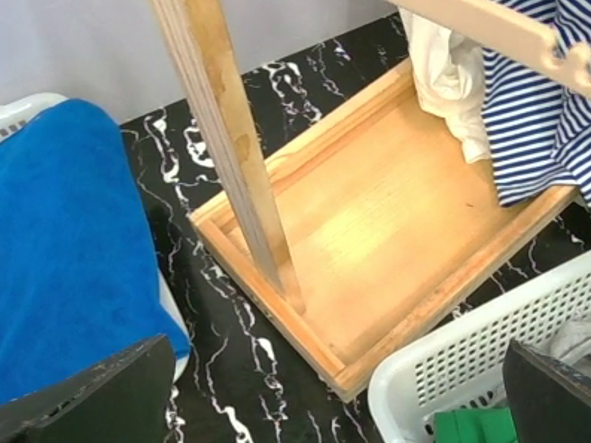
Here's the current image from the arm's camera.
Quick one: lateral offset from the jaws to the blue towel at (14, 274)?
Answer: My estimate is 269 mm left.
I want to know how far the blue towel at (14, 274) is from the camera.
Answer: The depth is 468 mm.
